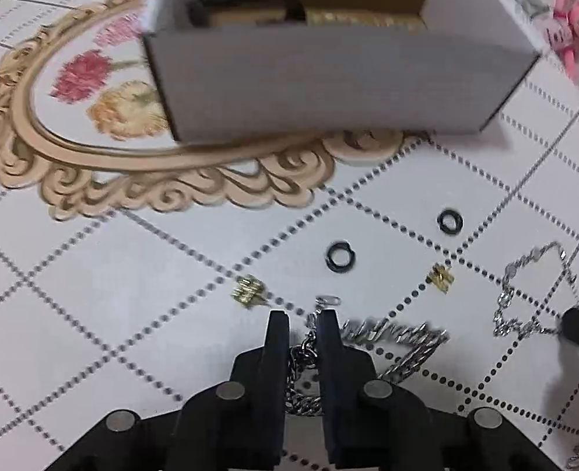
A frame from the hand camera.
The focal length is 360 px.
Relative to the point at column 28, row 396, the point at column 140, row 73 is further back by 65 mm.
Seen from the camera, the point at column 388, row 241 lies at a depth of 161 mm.
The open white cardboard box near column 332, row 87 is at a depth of 147 mm.
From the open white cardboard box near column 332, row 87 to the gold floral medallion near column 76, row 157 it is 138 mm.
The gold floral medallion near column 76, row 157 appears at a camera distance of 165 mm.
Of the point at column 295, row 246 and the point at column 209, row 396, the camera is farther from the point at column 295, row 246.
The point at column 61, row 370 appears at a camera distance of 129 mm.
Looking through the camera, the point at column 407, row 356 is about 144 mm away.
